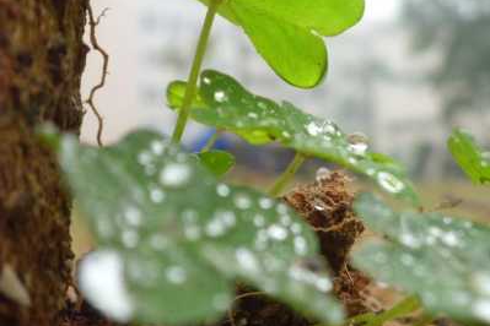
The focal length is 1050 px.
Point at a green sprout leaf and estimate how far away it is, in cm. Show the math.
Pixel: (186, 237)
Edge pixels: (65, 175), (340, 308)
Span in pixels = sqrt((340 - 65)**2 + (308 - 175)**2) = 305 px
Real span ~ 1.9 cm
Depth = focal length * real span / span in pixels = 1050 * 1.9 / 305 = 6.5 cm
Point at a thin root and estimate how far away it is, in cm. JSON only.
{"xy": [105, 69], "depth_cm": 10.3}
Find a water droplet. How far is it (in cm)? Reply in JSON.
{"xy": [106, 284], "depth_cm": 6.2}
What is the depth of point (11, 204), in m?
0.075
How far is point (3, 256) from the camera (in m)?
0.073
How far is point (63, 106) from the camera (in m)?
0.085
